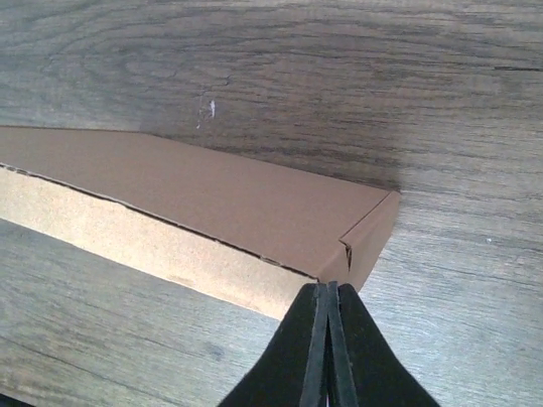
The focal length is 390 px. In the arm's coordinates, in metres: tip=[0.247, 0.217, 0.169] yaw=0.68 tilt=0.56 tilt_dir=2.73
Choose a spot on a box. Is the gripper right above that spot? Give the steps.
Box: at (238, 230)
Where the gripper would land: (397, 233)
Offset right in the image: about -0.034 m
Offset up in the image: about 0.016 m
Image right, in the arm's axes = (cos(yaw), sin(yaw)) = (cos(0.68), sin(0.68)) = (0.778, 0.629)
Image up, in the arm's axes = (-sin(yaw), cos(yaw)) = (-0.629, 0.778)
Move = offset right * image right + offset up * image up = -0.034 * (0.778, 0.629) + 0.016 * (-0.629, 0.778) = (-0.037, -0.009) m
Target = tip + move = (0.247, 0.217) + (-0.037, -0.009) = (0.210, 0.208) m
Distance to move = sqrt((-0.037)^2 + (-0.009)^2) = 0.038 m
Lined up (within 0.02 m)? 0.038 >= 0.02, so no
